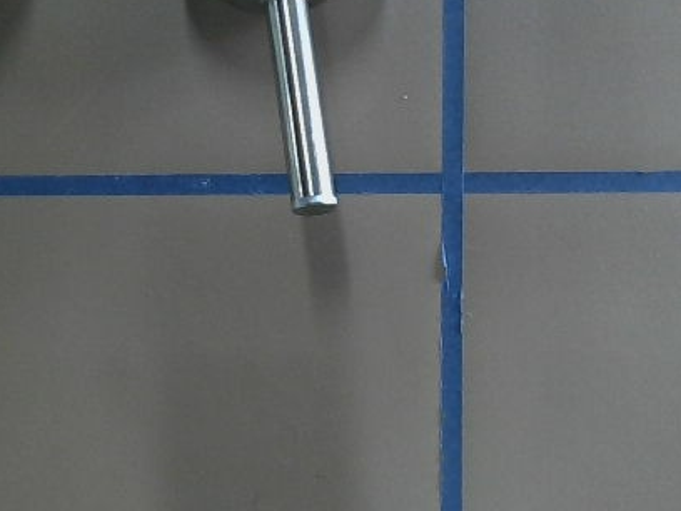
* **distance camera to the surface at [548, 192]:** 36 centimeters.
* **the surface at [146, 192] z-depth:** 38 centimeters.
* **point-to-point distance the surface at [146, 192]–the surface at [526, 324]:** 19 centimeters.
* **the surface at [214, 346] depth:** 37 centimeters.
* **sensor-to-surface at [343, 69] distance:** 37 centimeters.
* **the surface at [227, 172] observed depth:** 38 centimeters.
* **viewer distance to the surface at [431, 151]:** 36 centimeters.
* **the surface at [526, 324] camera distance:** 36 centimeters.
